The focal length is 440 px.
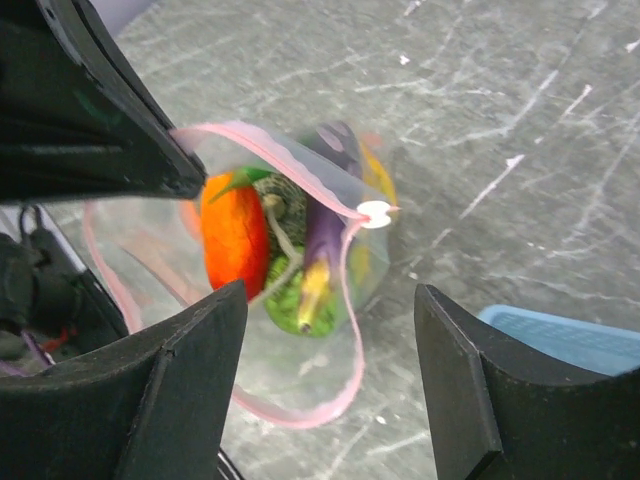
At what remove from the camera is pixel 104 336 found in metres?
0.478

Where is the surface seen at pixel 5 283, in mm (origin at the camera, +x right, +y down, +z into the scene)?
(-267, 37, 384)

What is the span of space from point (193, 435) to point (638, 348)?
372 millimetres

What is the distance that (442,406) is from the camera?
105mm

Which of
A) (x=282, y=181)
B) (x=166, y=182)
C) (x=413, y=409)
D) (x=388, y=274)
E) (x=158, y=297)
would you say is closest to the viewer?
(x=166, y=182)

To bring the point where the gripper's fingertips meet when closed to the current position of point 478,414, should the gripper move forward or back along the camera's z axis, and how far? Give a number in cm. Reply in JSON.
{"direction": "back", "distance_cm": 7.2}

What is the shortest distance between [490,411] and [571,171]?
444mm

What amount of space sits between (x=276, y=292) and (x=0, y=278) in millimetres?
244

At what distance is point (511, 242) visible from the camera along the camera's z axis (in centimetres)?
42.8

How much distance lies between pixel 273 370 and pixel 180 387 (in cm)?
36.0

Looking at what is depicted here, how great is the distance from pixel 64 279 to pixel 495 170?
1.577 feet

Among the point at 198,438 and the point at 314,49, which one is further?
the point at 314,49

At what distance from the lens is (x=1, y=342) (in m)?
0.452

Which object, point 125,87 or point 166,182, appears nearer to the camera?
point 125,87

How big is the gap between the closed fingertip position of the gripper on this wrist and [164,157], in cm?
8.5

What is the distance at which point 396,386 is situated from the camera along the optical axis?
0.413 meters

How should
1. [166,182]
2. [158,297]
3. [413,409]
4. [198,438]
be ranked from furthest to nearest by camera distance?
1. [158,297]
2. [413,409]
3. [166,182]
4. [198,438]

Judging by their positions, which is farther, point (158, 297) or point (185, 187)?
point (158, 297)

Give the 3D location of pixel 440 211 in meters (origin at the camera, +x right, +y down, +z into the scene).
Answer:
(0.127, -0.030, 0.450)

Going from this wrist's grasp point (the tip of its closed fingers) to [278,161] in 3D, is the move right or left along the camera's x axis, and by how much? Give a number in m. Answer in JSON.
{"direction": "left", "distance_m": 0.022}

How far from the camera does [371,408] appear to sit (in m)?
0.412

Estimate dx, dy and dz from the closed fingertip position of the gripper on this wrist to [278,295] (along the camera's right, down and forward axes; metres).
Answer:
(-0.035, 0.024, 0.179)

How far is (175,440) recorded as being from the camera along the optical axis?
9.1 cm

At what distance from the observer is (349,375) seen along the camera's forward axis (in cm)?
42.2

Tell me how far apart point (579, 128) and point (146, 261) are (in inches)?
19.58

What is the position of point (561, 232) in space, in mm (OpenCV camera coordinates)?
(244, -8, 421)

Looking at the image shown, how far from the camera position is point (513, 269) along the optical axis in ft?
1.379
